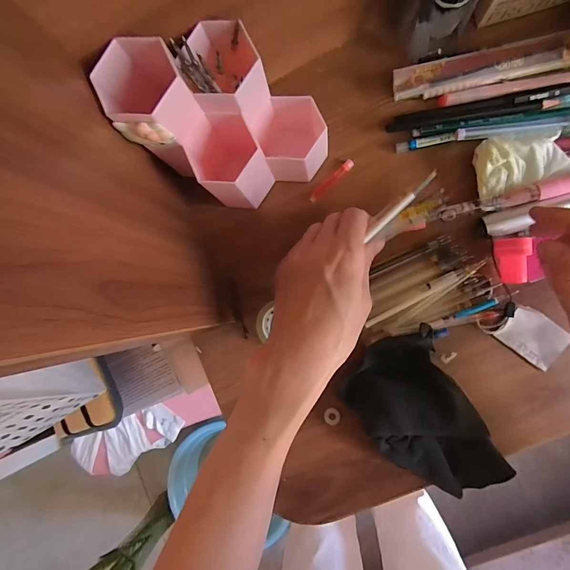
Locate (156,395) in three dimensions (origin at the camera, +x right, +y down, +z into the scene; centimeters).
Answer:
(-26.2, 22.5, 70.6)

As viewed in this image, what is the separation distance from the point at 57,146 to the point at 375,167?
25.2 centimetres

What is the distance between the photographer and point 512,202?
28.6 centimetres

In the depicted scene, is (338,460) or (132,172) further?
(338,460)

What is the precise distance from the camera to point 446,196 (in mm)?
310

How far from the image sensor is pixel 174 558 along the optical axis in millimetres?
233

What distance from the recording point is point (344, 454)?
0.31 m

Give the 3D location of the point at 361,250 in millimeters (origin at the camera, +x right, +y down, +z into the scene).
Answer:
(53, -24, 244)

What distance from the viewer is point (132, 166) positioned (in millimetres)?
251

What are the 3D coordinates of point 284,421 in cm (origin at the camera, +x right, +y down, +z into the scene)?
(0.0, 8.8, 22.3)

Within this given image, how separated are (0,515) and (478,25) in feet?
6.92

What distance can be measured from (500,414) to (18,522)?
6.392ft

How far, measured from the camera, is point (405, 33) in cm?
32.5

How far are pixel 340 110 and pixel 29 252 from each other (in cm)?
30.4

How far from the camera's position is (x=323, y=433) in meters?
0.31

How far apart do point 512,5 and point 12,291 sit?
1.377 ft

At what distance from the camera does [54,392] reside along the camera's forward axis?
0.22 metres

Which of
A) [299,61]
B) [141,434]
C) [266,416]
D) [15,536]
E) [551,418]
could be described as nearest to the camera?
[266,416]

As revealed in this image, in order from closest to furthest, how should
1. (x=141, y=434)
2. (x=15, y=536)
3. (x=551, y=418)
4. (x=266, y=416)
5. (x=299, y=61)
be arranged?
(x=266, y=416) → (x=551, y=418) → (x=299, y=61) → (x=141, y=434) → (x=15, y=536)

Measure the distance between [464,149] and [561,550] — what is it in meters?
1.03

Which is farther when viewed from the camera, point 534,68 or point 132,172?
point 534,68

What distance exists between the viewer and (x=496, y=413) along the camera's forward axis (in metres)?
0.30

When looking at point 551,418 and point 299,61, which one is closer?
point 551,418
